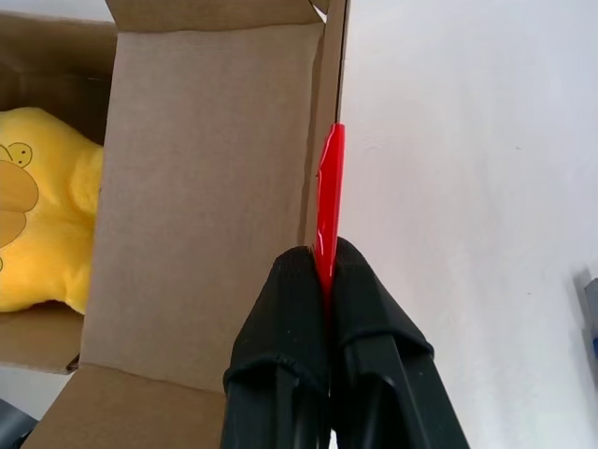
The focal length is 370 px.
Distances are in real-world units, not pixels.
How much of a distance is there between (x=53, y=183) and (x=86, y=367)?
0.093m

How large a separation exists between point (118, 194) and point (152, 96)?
4.7 cm

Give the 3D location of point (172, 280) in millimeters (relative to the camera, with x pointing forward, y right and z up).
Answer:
(160, -53, -26)

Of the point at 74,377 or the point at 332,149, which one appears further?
the point at 74,377

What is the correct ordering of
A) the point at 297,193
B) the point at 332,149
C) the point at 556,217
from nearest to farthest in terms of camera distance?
the point at 332,149, the point at 297,193, the point at 556,217

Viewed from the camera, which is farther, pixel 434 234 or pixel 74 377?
pixel 434 234

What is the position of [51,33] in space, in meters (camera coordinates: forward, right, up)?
(0.194, -0.128, 0.100)

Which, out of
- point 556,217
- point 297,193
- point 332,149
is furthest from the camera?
point 556,217

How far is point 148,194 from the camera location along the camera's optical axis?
6.49 inches

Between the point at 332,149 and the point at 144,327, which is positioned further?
the point at 144,327

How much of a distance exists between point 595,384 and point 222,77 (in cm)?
23.9

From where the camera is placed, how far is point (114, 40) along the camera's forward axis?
0.192m

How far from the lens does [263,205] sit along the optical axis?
155 millimetres

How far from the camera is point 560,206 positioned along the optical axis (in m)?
0.196

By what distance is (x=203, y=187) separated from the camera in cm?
16.1

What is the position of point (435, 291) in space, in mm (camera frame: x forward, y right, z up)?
(200, 77, -38)

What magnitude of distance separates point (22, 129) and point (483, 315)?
0.260 meters

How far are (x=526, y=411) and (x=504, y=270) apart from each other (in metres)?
0.073

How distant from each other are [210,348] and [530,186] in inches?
7.26

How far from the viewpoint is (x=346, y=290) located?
0.066 meters

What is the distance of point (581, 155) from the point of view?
197 mm

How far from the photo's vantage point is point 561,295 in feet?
0.633

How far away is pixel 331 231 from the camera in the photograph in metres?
0.075
